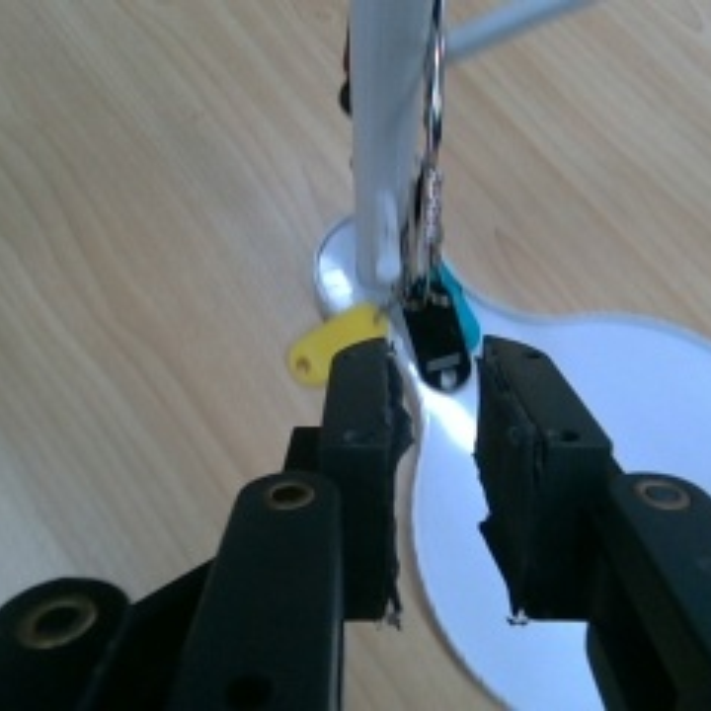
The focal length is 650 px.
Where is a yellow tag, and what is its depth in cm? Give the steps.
Pixel: (356, 324)
Edges: (294, 376), (375, 308)
Span in pixels = sqrt((375 - 294)^2 + (376 - 308)^2) = 106 px
Actual span: about 4.7 cm
Depth = focal length * actual span / span in pixels = 650 * 4.7 / 106 = 28.8 cm
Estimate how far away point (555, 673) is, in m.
0.236
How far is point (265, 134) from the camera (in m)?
0.324
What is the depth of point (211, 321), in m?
0.292
